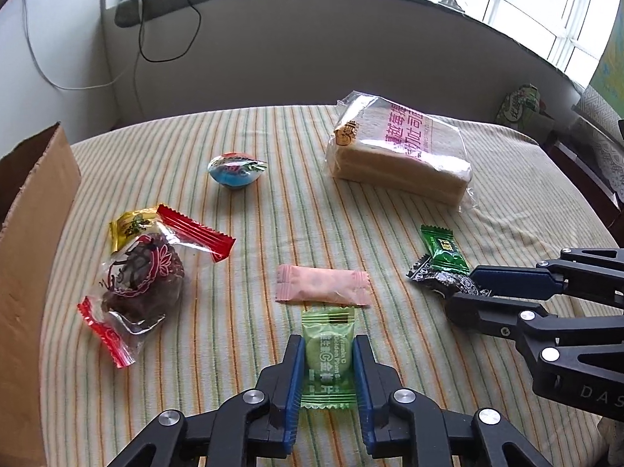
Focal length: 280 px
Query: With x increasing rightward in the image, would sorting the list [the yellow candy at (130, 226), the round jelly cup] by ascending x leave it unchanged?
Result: yes
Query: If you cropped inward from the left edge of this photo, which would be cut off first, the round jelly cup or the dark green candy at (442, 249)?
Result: the round jelly cup
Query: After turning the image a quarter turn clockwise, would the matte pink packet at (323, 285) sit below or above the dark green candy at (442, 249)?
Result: above
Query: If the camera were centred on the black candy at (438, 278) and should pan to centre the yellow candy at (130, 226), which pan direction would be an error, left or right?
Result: right
